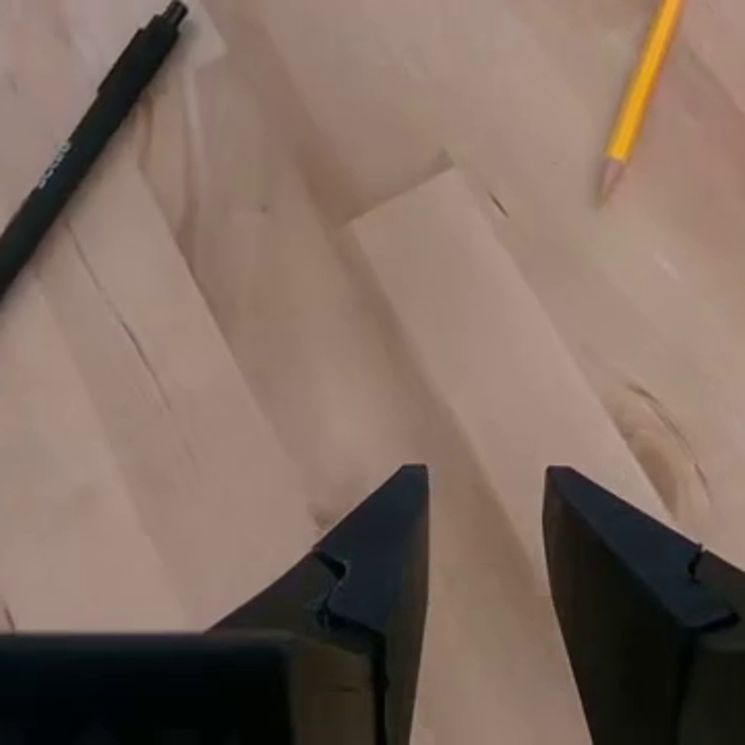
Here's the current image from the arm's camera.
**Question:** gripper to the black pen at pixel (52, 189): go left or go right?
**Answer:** left

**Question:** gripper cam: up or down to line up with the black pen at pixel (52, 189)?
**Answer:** up

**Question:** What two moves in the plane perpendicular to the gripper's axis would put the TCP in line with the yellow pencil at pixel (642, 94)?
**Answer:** right 5.8 centimeters / up 6.6 centimeters

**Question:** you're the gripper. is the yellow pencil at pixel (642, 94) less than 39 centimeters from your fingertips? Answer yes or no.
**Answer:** yes

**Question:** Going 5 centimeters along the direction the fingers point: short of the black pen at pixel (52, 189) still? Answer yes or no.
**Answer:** yes

